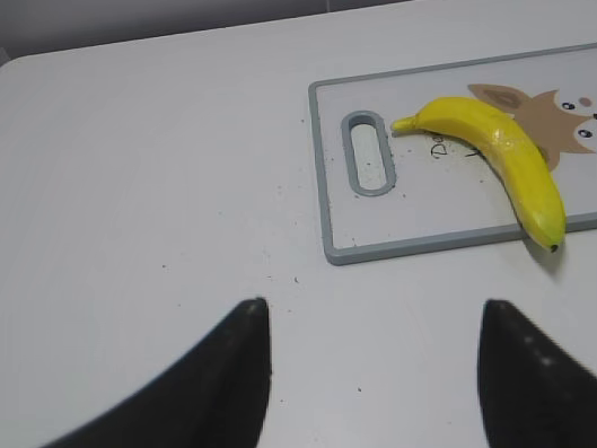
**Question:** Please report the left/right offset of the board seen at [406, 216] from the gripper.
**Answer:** 3.2 cm right

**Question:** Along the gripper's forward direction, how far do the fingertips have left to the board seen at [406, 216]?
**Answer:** 31.4 cm

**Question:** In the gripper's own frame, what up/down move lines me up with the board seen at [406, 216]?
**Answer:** 10.5 cm down

